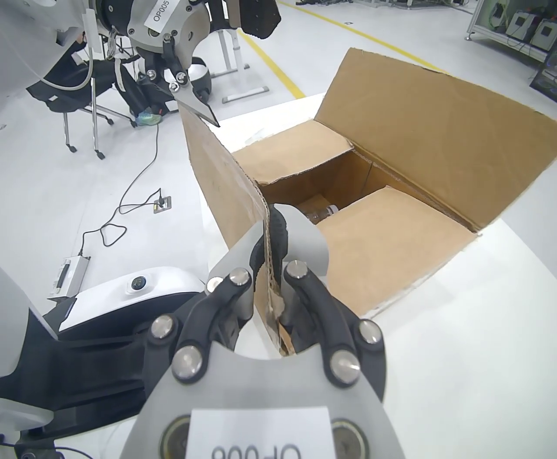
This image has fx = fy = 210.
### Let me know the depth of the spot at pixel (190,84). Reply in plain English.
Estimated at 0.20 m.

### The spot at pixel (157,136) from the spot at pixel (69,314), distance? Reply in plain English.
Straight line: 1.59 m.

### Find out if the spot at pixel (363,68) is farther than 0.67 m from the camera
nope

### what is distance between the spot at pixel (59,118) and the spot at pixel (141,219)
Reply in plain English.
Straight line: 2.25 m.

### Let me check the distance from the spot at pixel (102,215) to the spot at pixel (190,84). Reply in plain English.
I get 1.54 m.

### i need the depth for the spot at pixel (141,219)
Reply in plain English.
The spot at pixel (141,219) sits about 1.31 m away.

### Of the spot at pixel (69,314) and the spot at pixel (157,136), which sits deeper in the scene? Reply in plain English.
It's the spot at pixel (157,136).

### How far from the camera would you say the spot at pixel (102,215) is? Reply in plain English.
1.35 m or so.

